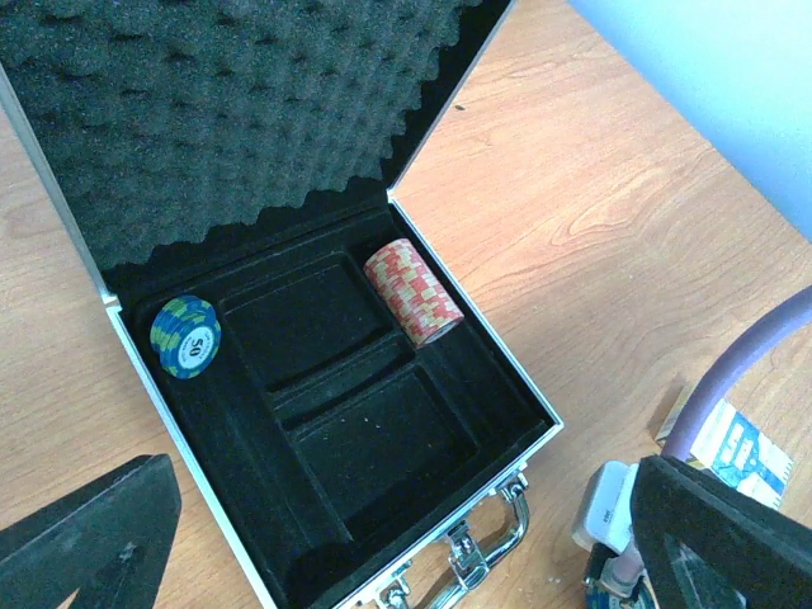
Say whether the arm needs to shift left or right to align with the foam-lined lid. To reach the foam-lined lid, the hand has to go left.
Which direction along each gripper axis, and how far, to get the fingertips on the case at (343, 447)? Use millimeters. In the end effector's own frame, reaching the case at (343, 447) takes a move of 37 millimeters to the left, 135 millimeters down and 168 millimeters forward.
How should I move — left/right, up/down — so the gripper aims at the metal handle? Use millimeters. The sideways and vertical offset from the gripper's axis to the metal handle is 40 millimeters to the right and 183 millimeters down.
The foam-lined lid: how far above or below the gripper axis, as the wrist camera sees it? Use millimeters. In gripper coordinates, the vertical delta from the gripper's pointing axis to the foam-lined lid is 56 millimeters up.
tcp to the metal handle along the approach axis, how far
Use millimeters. Along where the gripper points, the separation between its tips and the metal handle is 124 millimeters.
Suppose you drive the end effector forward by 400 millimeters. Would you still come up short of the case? No
